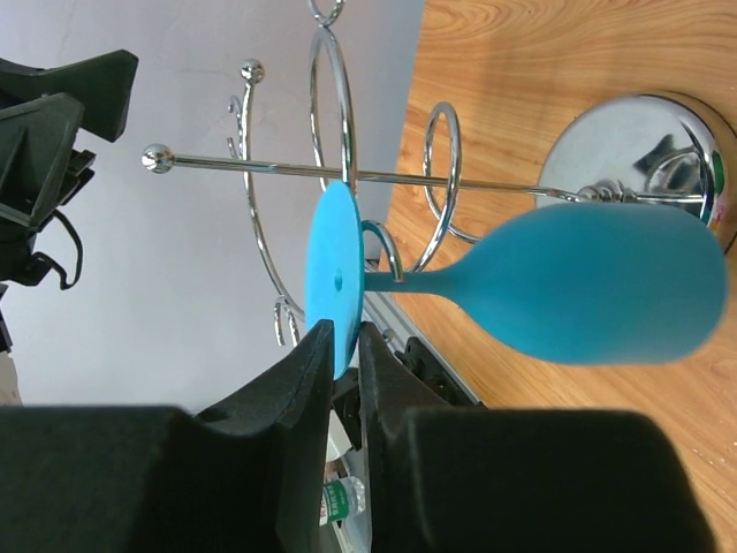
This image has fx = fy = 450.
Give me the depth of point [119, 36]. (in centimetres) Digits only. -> 50.9
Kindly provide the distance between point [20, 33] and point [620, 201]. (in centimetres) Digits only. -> 60.6
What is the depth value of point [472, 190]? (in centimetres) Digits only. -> 47.9
